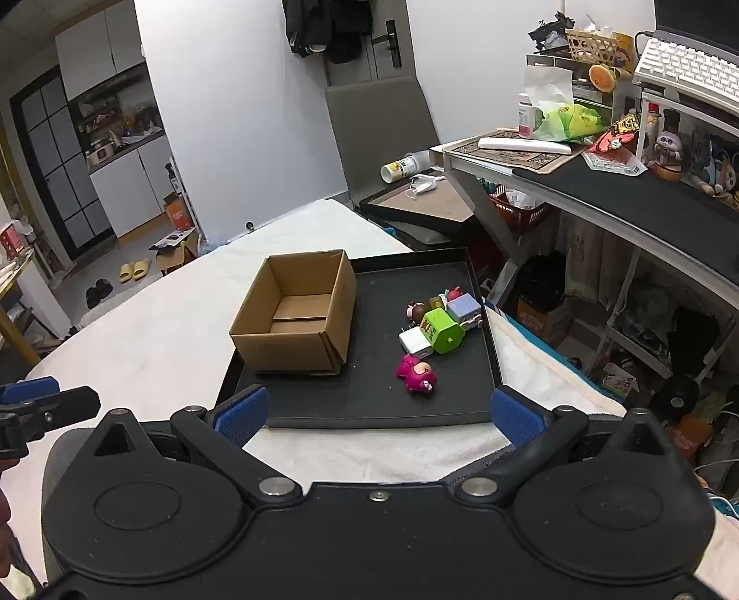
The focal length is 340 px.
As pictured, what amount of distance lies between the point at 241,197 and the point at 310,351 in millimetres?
1592

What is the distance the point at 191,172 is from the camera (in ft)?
5.092

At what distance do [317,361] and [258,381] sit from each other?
12.4 centimetres

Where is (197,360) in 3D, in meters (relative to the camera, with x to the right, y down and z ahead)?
(-0.331, 0.116, 0.596)

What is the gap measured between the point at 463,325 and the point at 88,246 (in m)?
3.820

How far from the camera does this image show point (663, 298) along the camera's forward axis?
1.925 feet

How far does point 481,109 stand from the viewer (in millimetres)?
945

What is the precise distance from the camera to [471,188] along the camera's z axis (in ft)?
2.092

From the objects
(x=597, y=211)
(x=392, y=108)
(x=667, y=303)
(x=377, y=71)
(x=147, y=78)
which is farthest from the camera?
(x=147, y=78)

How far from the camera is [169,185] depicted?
2481 mm

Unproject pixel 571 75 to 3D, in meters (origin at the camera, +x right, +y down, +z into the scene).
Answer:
(0.403, -0.457, 0.495)

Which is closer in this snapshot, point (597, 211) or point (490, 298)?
point (597, 211)

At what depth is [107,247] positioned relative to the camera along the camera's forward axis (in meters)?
2.562

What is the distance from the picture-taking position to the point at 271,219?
194.3cm

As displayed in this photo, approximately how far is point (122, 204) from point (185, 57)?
1692 mm

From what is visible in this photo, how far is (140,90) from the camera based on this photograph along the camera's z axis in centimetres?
219.5

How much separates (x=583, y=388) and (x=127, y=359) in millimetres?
878

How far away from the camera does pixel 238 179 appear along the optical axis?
171.7cm

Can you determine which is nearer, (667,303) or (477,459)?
(477,459)

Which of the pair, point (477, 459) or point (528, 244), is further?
point (528, 244)

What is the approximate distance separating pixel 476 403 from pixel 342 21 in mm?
1504

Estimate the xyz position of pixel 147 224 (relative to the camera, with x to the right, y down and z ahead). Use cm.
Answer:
(-197.4, -67.3, 253.8)

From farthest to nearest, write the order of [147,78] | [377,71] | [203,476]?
[147,78] → [377,71] → [203,476]
